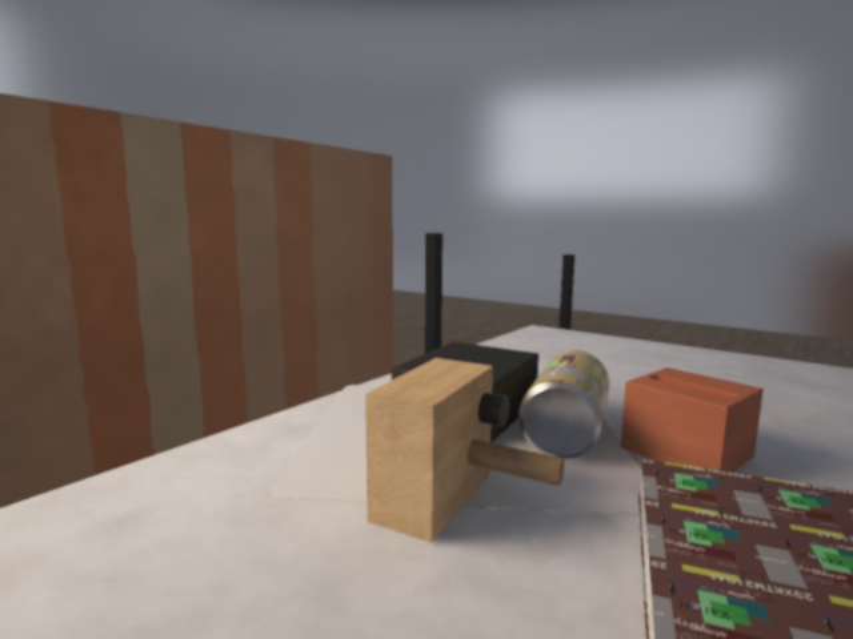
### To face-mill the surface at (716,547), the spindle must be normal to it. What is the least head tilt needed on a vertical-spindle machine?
0°

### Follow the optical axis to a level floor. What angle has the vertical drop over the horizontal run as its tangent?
11°

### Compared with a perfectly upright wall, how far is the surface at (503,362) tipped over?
90°

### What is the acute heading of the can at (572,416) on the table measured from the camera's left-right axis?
68°

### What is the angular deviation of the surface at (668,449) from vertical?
0°

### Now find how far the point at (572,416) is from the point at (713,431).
10 cm

